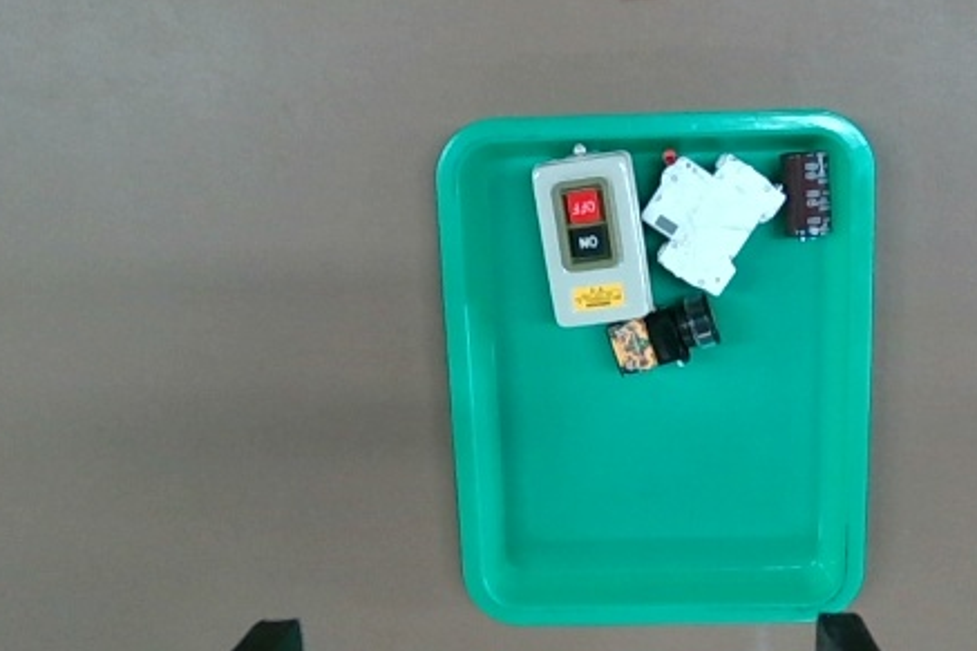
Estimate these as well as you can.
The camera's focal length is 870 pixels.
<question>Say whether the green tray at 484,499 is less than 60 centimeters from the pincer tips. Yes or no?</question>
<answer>yes</answer>
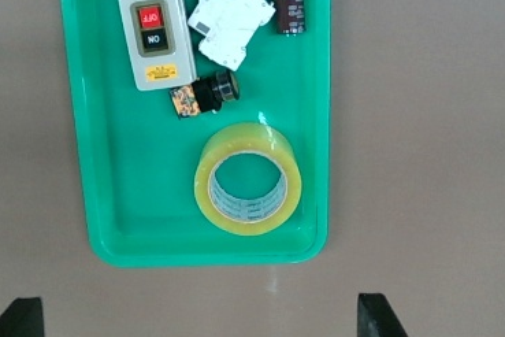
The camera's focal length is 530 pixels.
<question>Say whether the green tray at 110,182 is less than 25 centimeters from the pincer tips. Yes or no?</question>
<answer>no</answer>
